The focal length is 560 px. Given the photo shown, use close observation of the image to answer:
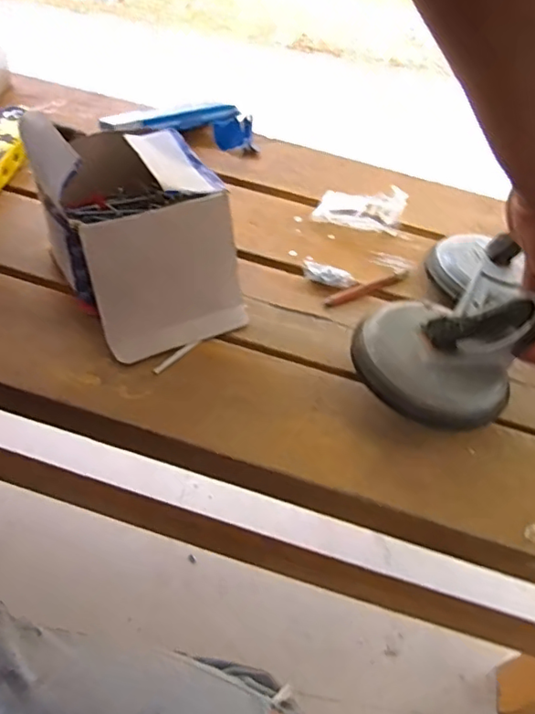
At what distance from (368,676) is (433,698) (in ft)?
0.259

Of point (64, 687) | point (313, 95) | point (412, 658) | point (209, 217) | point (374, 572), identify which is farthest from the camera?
point (313, 95)

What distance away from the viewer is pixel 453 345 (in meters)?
0.386

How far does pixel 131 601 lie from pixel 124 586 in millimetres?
21

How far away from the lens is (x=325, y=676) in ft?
2.280

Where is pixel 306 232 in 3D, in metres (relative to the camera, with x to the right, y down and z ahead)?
(0.038, -0.121, 0.542)

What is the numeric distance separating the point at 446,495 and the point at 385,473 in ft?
0.140

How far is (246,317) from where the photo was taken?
1.500ft

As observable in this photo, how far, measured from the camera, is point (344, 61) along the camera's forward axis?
2.152 meters

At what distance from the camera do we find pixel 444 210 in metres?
0.597

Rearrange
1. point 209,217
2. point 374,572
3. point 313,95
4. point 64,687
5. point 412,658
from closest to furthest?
point 64,687
point 209,217
point 374,572
point 412,658
point 313,95

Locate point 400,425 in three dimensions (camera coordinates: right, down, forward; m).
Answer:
(0.098, 0.051, 0.411)

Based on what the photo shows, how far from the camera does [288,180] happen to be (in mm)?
595

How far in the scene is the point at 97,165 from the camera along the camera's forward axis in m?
0.460

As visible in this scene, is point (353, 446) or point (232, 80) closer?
point (353, 446)

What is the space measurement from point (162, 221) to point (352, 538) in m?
0.555

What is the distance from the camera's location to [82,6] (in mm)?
2126

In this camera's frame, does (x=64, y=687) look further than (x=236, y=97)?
No

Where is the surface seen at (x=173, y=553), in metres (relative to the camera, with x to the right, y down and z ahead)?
(-0.124, 0.261, 0.739)

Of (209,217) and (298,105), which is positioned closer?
(209,217)

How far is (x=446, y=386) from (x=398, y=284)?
0.157 m

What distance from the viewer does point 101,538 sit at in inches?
29.71
